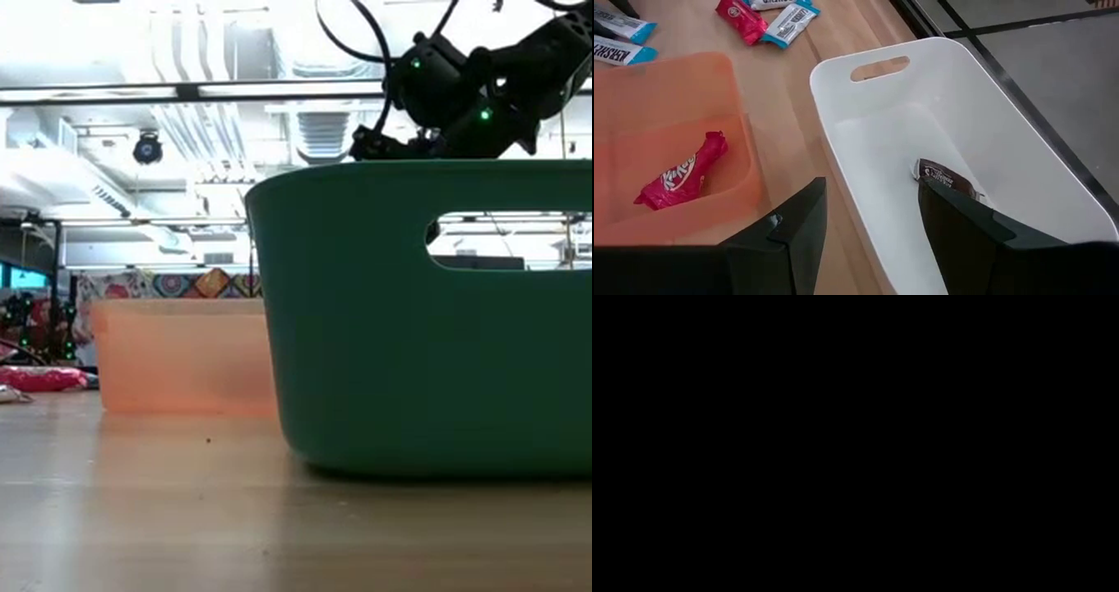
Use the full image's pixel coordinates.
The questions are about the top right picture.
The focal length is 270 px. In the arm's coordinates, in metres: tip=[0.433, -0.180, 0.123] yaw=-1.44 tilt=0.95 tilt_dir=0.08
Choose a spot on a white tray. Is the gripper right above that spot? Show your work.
White tray: pixel (1004, 164)
Going straight down, the gripper lands at: (863, 237)
Offset right in the picture ~ 0.118 m
Offset up in the picture ~ 0.063 m
Picture right, in the arm's axes = (cos(yaw), sin(yaw)) = (cos(-1.44), sin(-1.44)) = (0.130, -0.991)
Picture up, in the arm's axes = (-sin(yaw), cos(yaw)) = (0.991, 0.130)
Move = offset right * picture right + offset up * picture up = 0.118 * (0.130, -0.991) + 0.063 * (0.991, 0.130) = (0.078, -0.109) m
Target = tip + move = (0.433, -0.180) + (0.078, -0.109) = (0.511, -0.289) m
Distance to move = sqrt(0.078**2 + (-0.109)**2) = 0.134 m
Lined up (within 0.02 m)? 0.134 >= 0.02, so no
